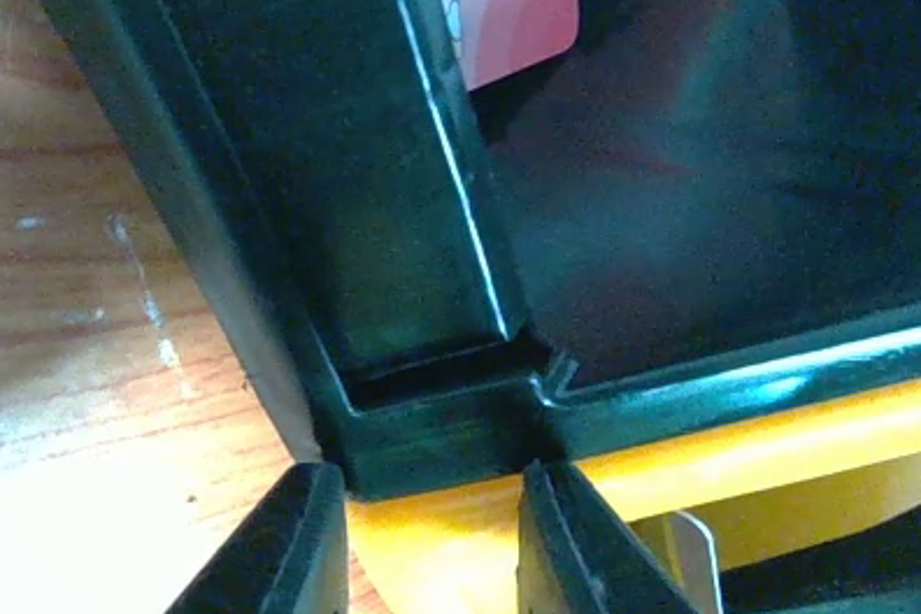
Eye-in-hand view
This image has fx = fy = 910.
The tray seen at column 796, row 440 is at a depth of nine centimetres.
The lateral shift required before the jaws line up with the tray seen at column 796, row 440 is four centimetres to the right.
